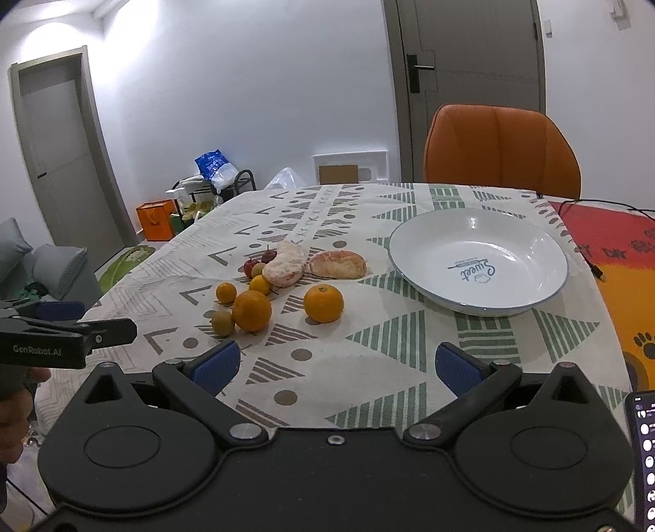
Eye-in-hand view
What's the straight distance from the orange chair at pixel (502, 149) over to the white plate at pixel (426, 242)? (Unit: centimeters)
About 59.9cm apart.

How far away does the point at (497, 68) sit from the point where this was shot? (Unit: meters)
It's roughly 1.231m from the lens.

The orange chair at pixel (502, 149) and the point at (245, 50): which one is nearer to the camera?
That would be the orange chair at pixel (502, 149).

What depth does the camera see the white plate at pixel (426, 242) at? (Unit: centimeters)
Roughly 36.9cm from the viewpoint.

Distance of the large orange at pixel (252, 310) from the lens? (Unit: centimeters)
It's roughly 28.7cm from the lens.

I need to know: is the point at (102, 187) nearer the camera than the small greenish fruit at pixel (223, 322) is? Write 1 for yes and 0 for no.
0

